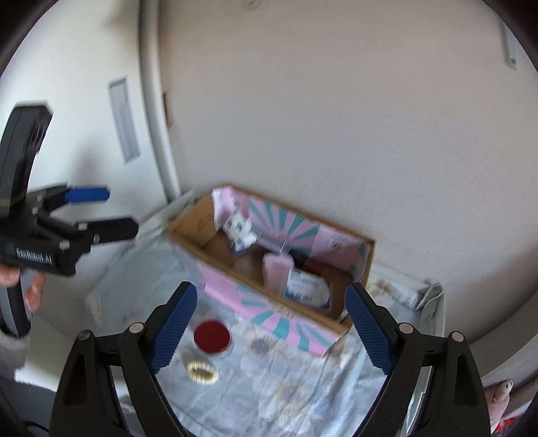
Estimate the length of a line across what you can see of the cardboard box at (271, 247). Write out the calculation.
Physical size ≈ 20.7 cm
Endpoints: (243, 316), (289, 205)
Size in pixels = √((289 − 243)² + (316 − 205)²) = 120 px
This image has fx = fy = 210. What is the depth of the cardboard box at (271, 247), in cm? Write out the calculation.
Distance = focal length × physical size / size in pixels = 210 × 20.7 / 120 = 36.2 cm
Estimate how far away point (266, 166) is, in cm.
36.2
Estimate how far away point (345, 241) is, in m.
0.333
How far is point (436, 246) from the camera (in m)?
0.257
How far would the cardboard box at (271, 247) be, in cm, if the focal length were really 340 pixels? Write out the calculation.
Distance = focal length × physical size / size in pixels = 340 × 20.7 / 120 = 58.6 cm
